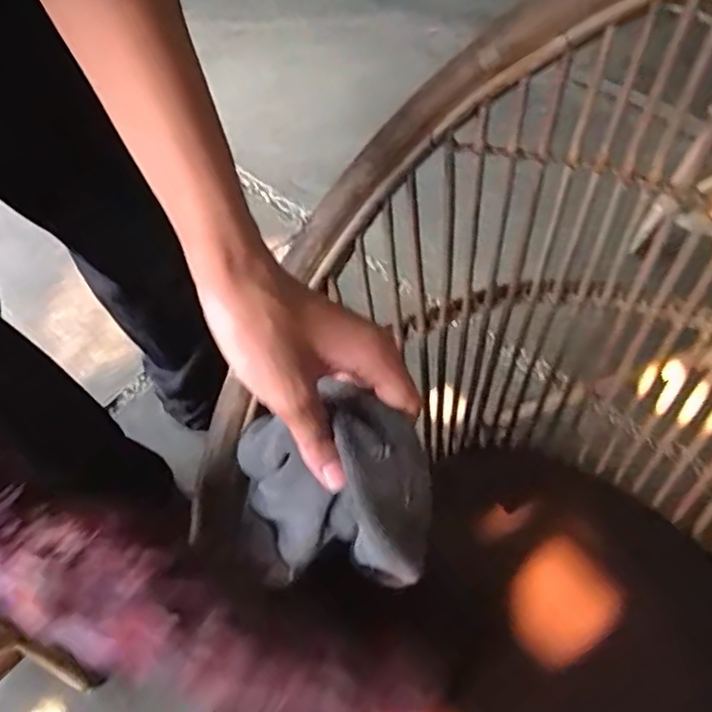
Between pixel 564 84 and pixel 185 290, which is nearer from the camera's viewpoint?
pixel 564 84

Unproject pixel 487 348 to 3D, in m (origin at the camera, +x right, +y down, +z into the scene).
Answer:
(0.115, -0.007, 0.519)

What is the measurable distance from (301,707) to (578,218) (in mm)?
379

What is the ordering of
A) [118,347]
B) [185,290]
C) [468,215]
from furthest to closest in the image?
[118,347], [185,290], [468,215]

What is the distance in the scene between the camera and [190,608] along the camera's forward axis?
0.358m

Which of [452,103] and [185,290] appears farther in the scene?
[185,290]

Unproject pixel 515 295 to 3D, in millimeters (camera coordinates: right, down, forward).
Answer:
(132, -50, 489)

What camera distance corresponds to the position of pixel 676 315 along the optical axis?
45.9cm

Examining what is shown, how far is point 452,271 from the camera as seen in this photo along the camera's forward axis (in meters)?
0.464

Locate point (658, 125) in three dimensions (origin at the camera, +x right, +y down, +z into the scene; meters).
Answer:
(0.194, -0.148, 0.379)

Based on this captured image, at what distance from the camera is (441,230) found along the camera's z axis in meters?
0.443

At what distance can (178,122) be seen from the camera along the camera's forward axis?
0.266m

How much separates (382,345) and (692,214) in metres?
0.260

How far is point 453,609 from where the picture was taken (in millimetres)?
442

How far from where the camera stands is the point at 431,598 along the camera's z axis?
1.473 ft

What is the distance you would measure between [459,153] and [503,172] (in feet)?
0.115

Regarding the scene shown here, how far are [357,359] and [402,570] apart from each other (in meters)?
0.155

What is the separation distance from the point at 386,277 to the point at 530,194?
0.120 m

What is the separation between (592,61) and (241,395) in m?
0.330

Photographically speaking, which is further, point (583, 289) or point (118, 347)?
point (118, 347)

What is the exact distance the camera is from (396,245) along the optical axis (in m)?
0.445

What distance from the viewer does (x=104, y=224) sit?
0.523 metres

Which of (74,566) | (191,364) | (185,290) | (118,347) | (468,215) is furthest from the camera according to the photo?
(118,347)
